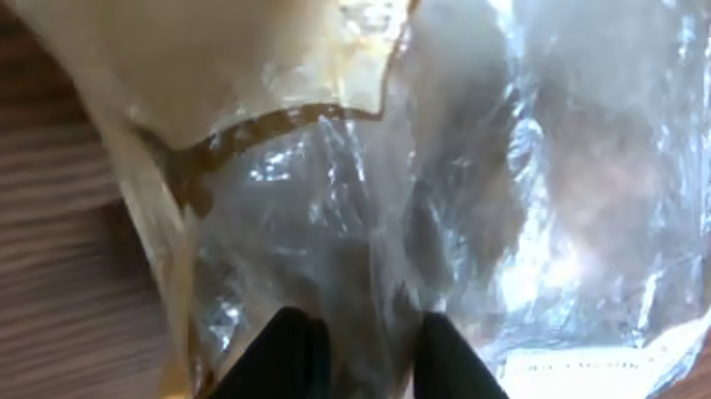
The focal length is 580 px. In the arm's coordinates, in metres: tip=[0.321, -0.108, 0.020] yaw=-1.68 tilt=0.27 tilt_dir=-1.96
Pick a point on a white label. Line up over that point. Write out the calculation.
White label: pixel (602, 367)
Going straight down, the gripper lands at: (337, 278)
Gap right in the picture ≈ 0.063 m
Gap up in the picture ≈ -0.038 m
Picture right, in the arm's axes = (cos(yaw), sin(yaw)) = (cos(-1.68), sin(-1.68)) = (-0.109, -0.994)
Picture up, in the arm's axes = (-sin(yaw), cos(yaw)) = (0.994, -0.109)
Move = gap right × picture right + gap up × picture up = 0.063 × (-0.109, -0.994) + (-0.038) × (0.994, -0.109) = (-0.045, -0.058) m
Target = tip + move = (0.321, -0.108) + (-0.045, -0.058) = (0.276, -0.166) m
Length of the move = √((-0.045)² + (-0.058)²) = 0.073 m
Lined up already (within 0.02 m)? 0.073 ≥ 0.02, so no
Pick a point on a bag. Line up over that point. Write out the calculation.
Bag: pixel (504, 115)
Going straight down, the gripper lands at: (337, 278)
Gap right in the picture ≈ 0.038 m
Gap up in the picture ≈ 0.022 m
Picture right, in the arm's axes = (cos(yaw), sin(yaw)) = (cos(-1.68), sin(-1.68)) = (-0.109, -0.994)
Picture up, in the arm's axes = (-sin(yaw), cos(yaw)) = (0.994, -0.109)
Move = gap right × picture right + gap up × picture up = 0.038 × (-0.109, -0.994) + 0.022 × (0.994, -0.109) = (0.018, -0.040) m
Target = tip + move = (0.321, -0.108) + (0.018, -0.040) = (0.339, -0.148) m
Length of the move = √(0.018² + (-0.040)²) = 0.044 m
Lined up already (within 0.02 m)? 0.044 ≥ 0.02, so no
